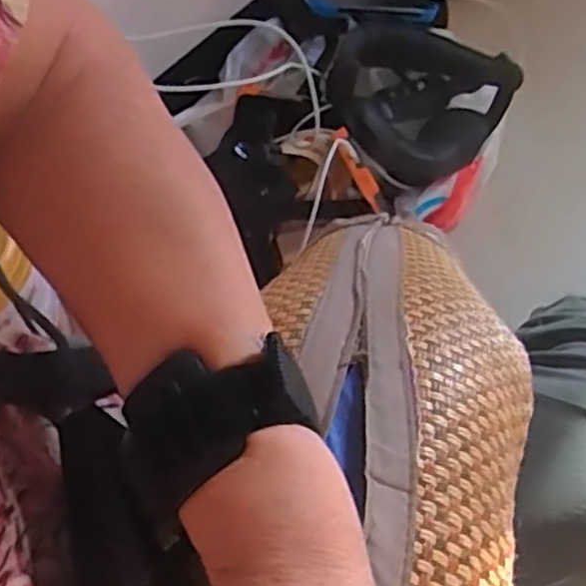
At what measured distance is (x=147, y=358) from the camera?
8.41 inches

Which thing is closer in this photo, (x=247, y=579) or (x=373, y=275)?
(x=247, y=579)

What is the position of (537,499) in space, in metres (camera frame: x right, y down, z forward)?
(0.099, 0.084, 0.309)

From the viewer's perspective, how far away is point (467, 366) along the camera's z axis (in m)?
0.283

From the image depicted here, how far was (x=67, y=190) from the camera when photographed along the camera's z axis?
222mm

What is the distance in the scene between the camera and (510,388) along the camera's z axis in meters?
0.291

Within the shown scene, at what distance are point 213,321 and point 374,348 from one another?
0.270ft

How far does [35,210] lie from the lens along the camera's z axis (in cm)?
22.9

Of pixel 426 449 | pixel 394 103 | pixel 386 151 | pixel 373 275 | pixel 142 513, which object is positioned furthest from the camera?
pixel 394 103

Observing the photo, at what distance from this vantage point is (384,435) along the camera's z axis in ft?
0.836

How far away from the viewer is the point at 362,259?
337mm

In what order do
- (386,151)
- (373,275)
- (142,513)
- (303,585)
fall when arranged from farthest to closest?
(386,151) > (373,275) > (142,513) > (303,585)

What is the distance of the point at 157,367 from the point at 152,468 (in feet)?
0.099

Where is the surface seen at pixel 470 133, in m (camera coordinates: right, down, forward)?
(0.184, -0.166, 0.776)

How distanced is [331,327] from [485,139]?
0.555 m

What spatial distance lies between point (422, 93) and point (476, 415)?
633 mm

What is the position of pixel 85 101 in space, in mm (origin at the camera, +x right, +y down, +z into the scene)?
(-66, -61, 232)

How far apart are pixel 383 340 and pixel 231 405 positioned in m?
0.097

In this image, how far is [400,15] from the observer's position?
31.80 inches

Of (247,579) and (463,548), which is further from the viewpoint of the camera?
(463,548)

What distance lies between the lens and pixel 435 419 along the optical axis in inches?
10.39

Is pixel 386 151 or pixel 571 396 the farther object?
pixel 386 151

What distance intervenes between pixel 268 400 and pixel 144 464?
4.7 cm
